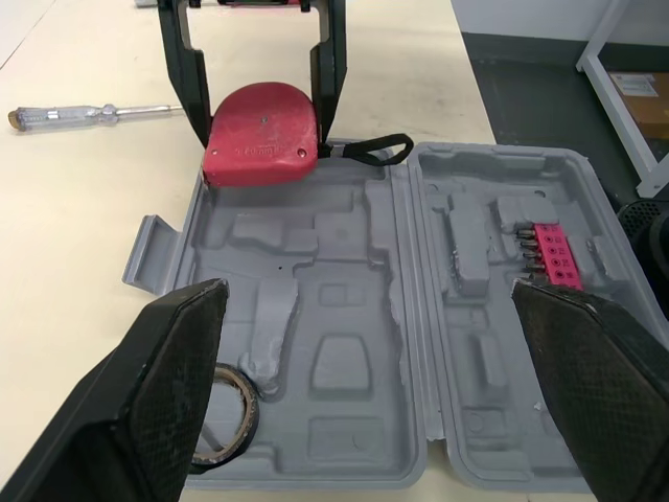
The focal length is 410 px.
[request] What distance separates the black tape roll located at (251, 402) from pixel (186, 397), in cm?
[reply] 11.5
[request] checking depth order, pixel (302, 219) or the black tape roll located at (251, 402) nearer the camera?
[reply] black tape roll located at (251, 402)
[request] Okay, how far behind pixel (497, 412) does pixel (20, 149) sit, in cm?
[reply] 9.7
